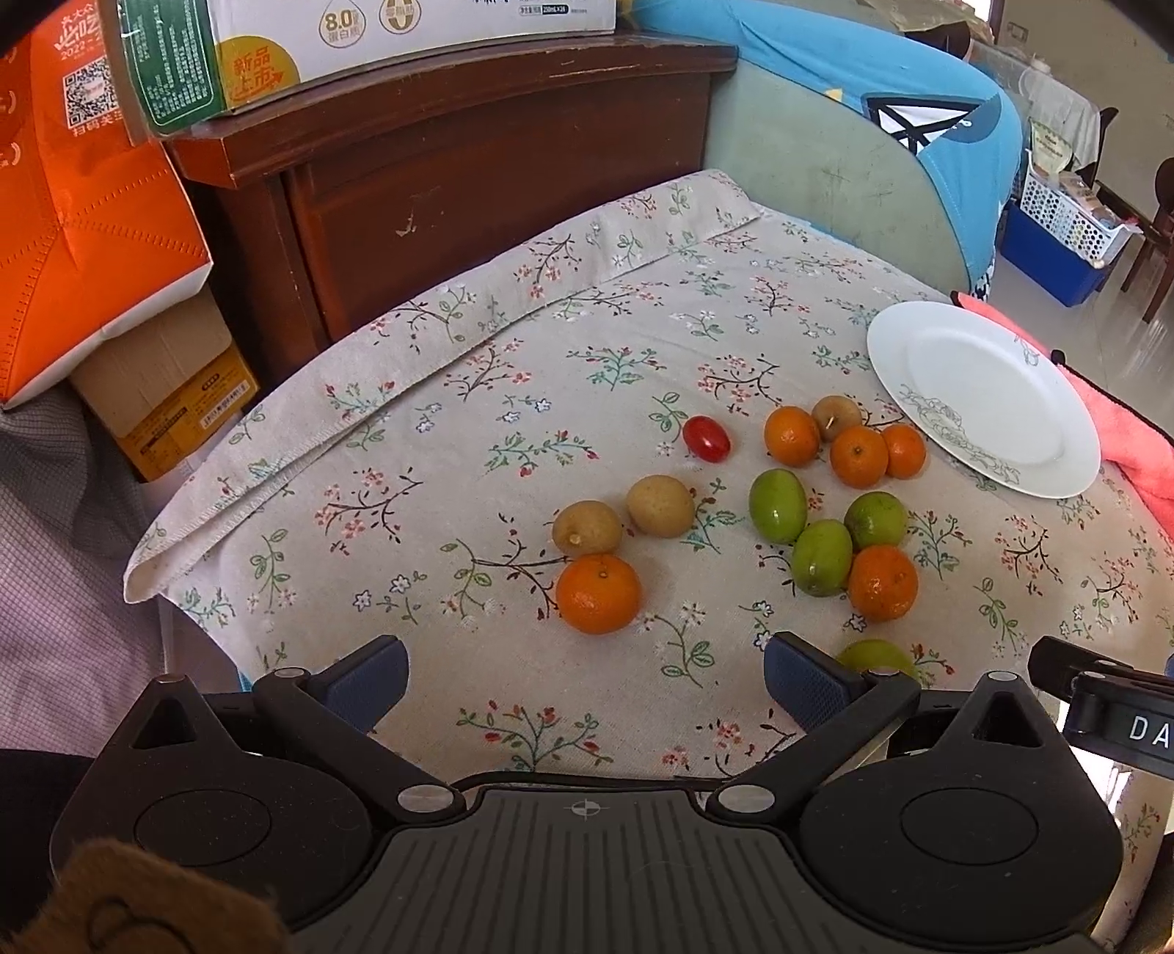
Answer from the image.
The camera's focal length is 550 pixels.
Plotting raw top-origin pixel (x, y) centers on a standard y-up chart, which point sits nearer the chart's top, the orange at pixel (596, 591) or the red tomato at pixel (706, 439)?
The orange
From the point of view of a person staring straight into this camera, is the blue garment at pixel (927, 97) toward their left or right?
Left
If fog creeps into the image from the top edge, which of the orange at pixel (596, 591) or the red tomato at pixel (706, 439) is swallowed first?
The red tomato
